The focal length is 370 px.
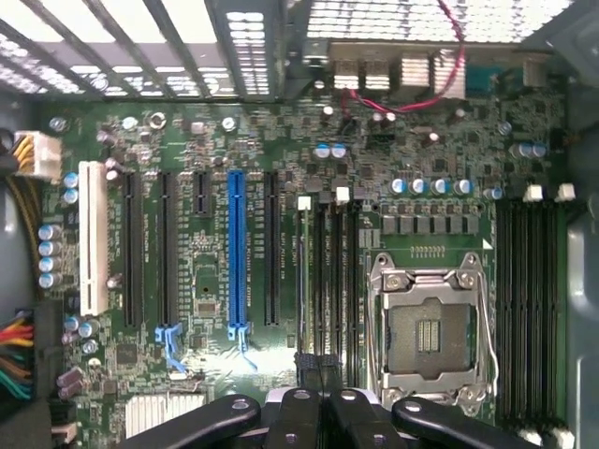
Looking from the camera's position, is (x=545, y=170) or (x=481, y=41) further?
(x=545, y=170)

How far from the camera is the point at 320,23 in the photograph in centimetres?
17.5

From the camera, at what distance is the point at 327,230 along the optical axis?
226 millimetres

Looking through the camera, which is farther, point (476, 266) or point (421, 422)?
point (476, 266)

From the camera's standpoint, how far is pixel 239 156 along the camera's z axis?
22.4 centimetres

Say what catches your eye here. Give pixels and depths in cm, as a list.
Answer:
- green motherboard (216, 280): 22.4 cm
- CPU socket (430, 328): 22.8 cm

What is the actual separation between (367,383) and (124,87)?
0.734 ft

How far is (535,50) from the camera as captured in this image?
0.655ft

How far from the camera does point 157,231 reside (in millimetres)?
220

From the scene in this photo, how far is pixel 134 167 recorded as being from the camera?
221mm

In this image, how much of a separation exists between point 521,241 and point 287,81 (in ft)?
0.577

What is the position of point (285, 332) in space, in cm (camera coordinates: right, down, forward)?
(-0.8, 6.4, 22.6)

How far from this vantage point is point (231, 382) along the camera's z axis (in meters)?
0.224

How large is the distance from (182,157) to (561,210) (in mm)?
239

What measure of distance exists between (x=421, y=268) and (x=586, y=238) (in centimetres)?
10.5

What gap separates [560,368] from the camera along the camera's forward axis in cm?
23.4

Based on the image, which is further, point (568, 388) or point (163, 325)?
point (568, 388)

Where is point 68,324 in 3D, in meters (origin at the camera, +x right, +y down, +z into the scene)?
(-0.133, 0.055, 0.211)
